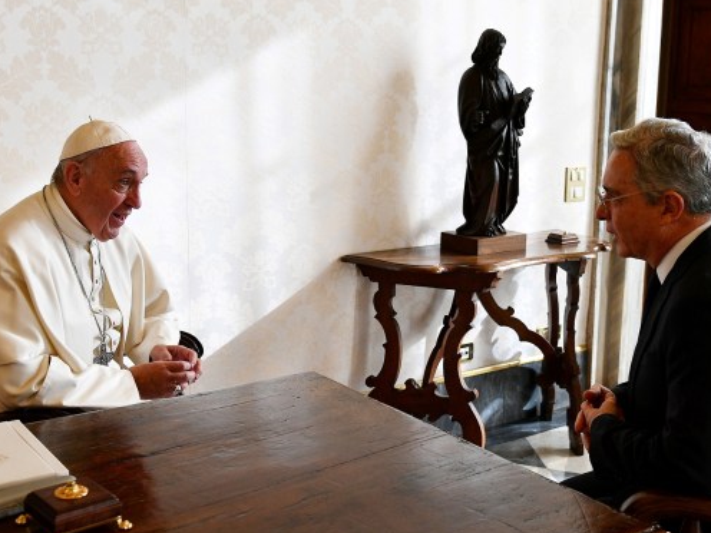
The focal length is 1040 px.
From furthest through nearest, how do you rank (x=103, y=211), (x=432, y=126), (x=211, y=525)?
(x=432, y=126) > (x=103, y=211) > (x=211, y=525)

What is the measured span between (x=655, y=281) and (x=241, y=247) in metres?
1.62

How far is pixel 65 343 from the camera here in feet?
8.32

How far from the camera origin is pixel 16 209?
2.58 meters

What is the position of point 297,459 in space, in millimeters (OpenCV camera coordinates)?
(-104, 347, 1867)

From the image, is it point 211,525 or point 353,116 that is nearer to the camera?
point 211,525

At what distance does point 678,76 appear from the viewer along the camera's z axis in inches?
191

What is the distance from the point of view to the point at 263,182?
3.57 m

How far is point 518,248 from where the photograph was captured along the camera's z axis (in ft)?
13.2

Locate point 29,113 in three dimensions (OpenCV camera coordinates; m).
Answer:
(-0.96, -0.45, 3.04)

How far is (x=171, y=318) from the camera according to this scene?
2.92 m

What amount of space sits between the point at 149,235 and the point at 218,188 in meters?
0.29

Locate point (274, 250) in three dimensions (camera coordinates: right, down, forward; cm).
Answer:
(-29, -6, 366)

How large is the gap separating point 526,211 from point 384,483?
2.82 metres

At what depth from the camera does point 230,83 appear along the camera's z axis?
11.2 feet

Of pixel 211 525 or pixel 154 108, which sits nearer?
pixel 211 525

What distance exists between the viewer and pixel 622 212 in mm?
2310

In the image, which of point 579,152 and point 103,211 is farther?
point 579,152

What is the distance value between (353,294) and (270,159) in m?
0.66

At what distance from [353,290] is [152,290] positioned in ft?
3.81

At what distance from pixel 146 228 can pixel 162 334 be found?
58 centimetres

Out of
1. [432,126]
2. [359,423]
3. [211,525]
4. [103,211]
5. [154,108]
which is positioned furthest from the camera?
[432,126]

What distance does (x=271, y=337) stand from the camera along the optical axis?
12.2 feet
